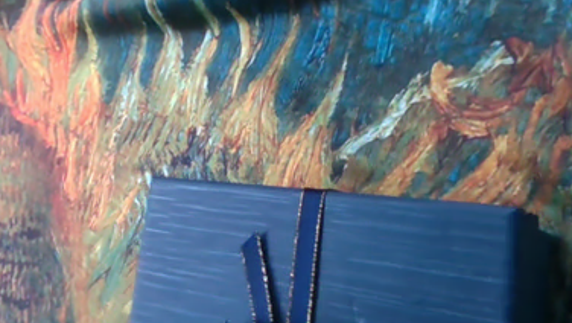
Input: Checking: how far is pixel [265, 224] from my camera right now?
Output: Around 0.266 m
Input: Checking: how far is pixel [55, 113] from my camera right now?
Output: Around 0.478 m
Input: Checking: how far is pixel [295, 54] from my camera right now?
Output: Around 0.381 m
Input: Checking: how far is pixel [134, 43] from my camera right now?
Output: Around 0.448 m
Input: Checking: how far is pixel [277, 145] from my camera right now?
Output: Around 0.375 m
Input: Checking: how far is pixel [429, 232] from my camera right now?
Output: Around 0.243 m
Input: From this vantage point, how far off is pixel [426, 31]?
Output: Around 0.341 m
